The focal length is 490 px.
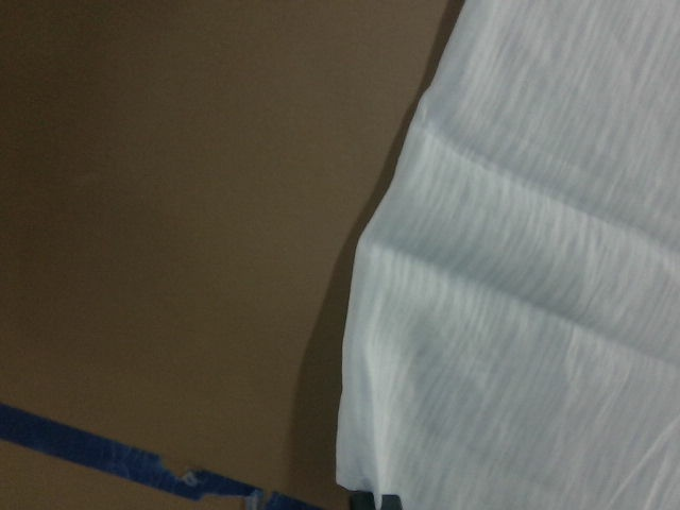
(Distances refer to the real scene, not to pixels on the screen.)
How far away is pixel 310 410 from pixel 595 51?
0.17 metres

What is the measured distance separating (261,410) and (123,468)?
0.152ft

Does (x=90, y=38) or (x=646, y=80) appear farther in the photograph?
(x=646, y=80)

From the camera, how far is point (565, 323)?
0.19 metres

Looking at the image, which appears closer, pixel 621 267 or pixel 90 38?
pixel 90 38

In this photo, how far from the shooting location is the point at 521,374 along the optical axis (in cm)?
18.4

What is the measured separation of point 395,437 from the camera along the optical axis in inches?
6.92

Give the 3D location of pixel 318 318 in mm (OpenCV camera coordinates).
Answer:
(-8, 21, 169)

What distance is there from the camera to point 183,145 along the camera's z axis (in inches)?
6.30

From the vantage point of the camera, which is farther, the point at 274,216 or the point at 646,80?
the point at 646,80

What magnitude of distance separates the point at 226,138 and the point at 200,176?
15 mm

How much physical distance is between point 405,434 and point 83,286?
119mm

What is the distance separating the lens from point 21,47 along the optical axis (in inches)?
5.93

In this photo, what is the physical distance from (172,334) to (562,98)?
0.540ft

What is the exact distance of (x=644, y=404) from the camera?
0.638ft

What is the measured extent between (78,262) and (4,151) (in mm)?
40

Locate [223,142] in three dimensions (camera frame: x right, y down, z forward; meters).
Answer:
(-0.038, -0.038, 0.163)

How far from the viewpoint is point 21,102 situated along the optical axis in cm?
15.1

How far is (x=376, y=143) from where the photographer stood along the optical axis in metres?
0.17

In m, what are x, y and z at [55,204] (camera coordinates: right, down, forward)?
(-0.088, -0.017, 0.153)

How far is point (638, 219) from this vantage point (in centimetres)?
19.3
